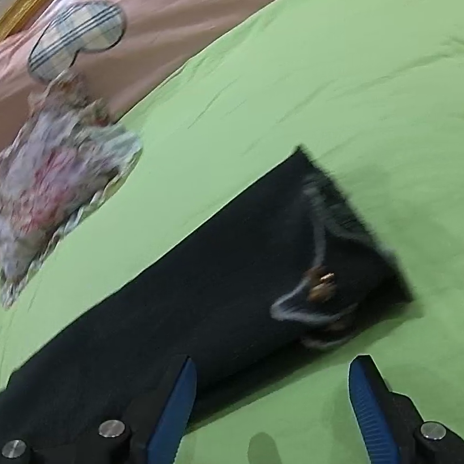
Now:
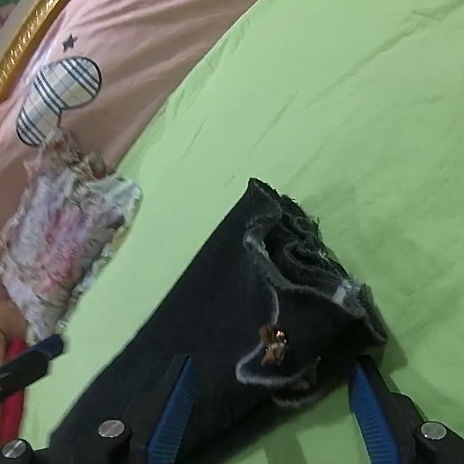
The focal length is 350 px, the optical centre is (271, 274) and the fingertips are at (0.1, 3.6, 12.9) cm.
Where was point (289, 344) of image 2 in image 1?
[337, 285]
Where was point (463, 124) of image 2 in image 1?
out of view
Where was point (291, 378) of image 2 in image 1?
[331, 318]
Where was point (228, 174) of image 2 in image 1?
[247, 144]
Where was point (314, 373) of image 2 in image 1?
[349, 318]
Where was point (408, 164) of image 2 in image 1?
[440, 164]
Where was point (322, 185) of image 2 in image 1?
[355, 166]
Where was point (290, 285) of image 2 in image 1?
[345, 235]
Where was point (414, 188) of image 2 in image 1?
[444, 184]
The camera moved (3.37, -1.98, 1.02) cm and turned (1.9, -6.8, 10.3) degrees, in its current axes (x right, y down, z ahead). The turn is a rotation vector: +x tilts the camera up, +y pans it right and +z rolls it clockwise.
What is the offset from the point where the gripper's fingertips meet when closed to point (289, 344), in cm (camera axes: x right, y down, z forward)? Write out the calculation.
Same point in image 1: (337, 285)
Lens distortion: small
Corrected for the turn = (337, 285) rotated by (-1.9, 6.8, -10.3) degrees = (383, 281)
Disparity in x = 383 - 289 = 94 px
Pixels from centre = 383 - 271 = 112 px
Depth = (focal length * move right - pixels from centre * move ahead) / disparity = (350 * 3.37 - 112 * 1.02) / 94 = (1179.5 - 114.24) / 94 = 1065.26 / 94 = 11.3 cm
Right of the camera = (x - centre x) * depth / focal length = (289 - 271) * 11.3 / 350 = 0.6 cm
Down from the camera = (y - centre y) * depth / focal length = (344 - 274) * 11.3 / 350 = 2.3 cm
From the fingertips = (right, down, depth) - fingertips = (0.6, 2.3, 11.3) - (0.1, 3.6, 12.9) = (0.5, -1.3, -1.6) cm
Between the fingers? maybe
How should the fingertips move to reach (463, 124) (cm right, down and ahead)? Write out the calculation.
Same point in image 1: out of view, so can't triangulate
Estimated depth: about 12.4 cm
Right of the camera: about 8.3 cm
Down from the camera: about -6.4 cm
From the fingertips = (right, down, depth) - fingertips = (8.3, -6.4, 12.4) - (0.1, 3.6, 12.9) = (8.2, -10.0, -0.5) cm
Between the fingers? no
